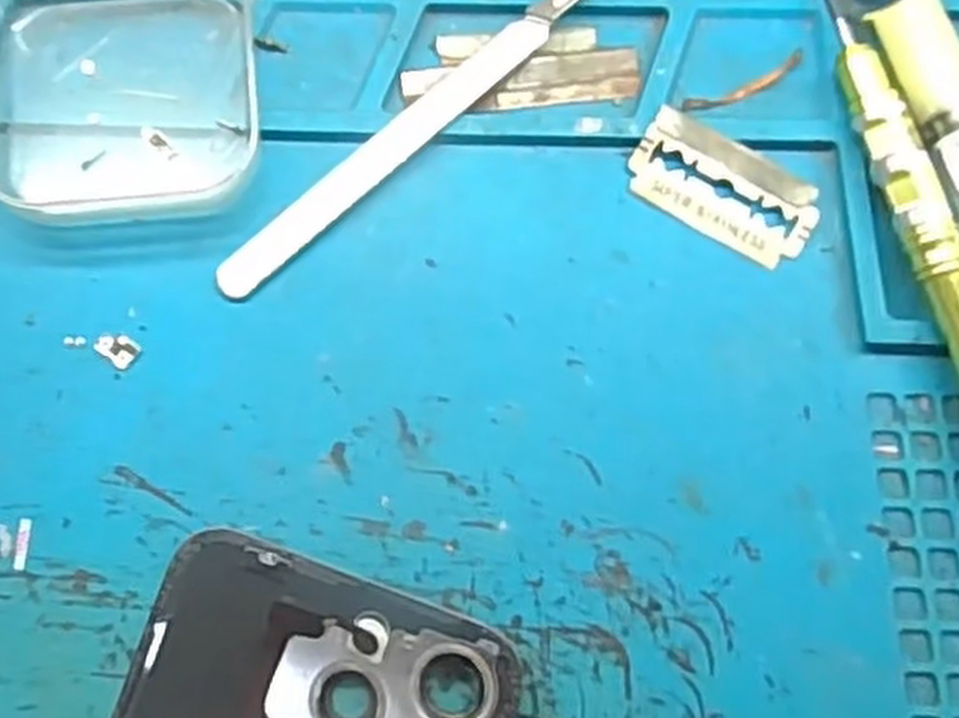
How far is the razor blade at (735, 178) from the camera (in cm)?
22.4
